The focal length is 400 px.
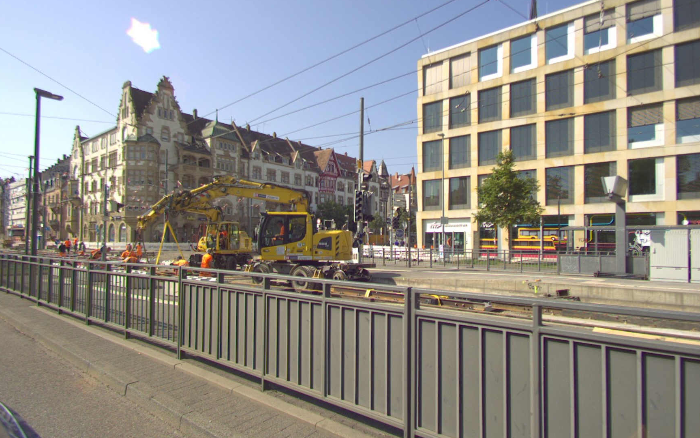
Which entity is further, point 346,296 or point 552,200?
point 552,200

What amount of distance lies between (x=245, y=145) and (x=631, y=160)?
60.3m

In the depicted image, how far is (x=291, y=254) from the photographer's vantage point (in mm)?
15498

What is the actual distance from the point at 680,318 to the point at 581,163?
992 inches

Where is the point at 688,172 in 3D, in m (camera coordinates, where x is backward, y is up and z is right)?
(-27.63, 3.01, 22.51)

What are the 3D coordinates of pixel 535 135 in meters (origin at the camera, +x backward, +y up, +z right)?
(-33.57, 6.59, 15.16)

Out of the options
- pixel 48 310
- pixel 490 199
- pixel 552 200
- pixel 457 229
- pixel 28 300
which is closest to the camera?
pixel 48 310

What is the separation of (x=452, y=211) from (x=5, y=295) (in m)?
33.6

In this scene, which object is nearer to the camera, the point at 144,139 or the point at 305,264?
the point at 305,264

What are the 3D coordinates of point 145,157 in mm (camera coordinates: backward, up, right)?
(-57622, 8495, -29475)

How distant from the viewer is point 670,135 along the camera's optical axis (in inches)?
1103

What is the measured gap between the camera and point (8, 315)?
6.84 m

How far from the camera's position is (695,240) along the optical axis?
1317 cm

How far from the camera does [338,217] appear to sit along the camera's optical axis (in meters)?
79.3

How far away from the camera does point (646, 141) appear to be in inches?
1146

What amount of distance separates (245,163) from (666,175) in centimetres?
6006

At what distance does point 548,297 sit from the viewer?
11.3 m

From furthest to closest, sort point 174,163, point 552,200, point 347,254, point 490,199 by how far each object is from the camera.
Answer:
point 174,163 → point 552,200 → point 490,199 → point 347,254

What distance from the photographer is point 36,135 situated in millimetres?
9024

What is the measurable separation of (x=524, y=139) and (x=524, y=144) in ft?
1.76

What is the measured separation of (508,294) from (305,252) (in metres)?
7.32

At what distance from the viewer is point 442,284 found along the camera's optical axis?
14.1 meters

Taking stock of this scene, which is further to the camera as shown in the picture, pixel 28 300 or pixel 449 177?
pixel 449 177
